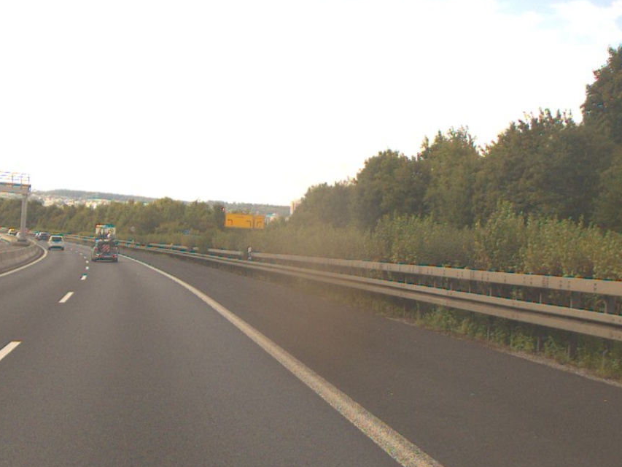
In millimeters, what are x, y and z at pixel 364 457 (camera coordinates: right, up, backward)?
(383, -1559, -8683)

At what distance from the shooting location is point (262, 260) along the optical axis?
2213 inches

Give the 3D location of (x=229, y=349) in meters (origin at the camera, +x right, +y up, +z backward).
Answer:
(-1.18, -1.60, -16.94)

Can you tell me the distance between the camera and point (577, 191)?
72575 millimetres

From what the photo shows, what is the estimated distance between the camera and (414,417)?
1075cm

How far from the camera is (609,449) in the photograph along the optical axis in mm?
9352

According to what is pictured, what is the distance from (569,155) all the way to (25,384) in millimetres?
64230

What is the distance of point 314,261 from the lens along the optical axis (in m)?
43.3

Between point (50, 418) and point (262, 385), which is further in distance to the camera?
point (262, 385)

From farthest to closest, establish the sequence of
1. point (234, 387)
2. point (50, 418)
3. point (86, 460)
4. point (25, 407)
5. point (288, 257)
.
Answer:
point (288, 257) > point (234, 387) > point (25, 407) > point (50, 418) > point (86, 460)

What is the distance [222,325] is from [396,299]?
874 cm

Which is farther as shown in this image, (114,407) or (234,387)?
(234,387)

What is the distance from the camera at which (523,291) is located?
20.5m

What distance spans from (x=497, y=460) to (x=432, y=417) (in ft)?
7.58

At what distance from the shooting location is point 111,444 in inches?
347

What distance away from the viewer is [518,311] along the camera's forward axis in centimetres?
1959

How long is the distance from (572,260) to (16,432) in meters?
11.8

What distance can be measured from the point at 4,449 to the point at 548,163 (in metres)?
67.2

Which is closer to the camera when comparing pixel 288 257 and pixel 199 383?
pixel 199 383

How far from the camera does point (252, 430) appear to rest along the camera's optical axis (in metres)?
9.73

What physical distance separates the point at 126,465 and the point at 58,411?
2.73m

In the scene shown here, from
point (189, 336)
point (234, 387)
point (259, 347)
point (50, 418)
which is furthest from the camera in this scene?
point (189, 336)

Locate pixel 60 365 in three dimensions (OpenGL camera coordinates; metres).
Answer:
(-3.08, -1.55, -14.26)
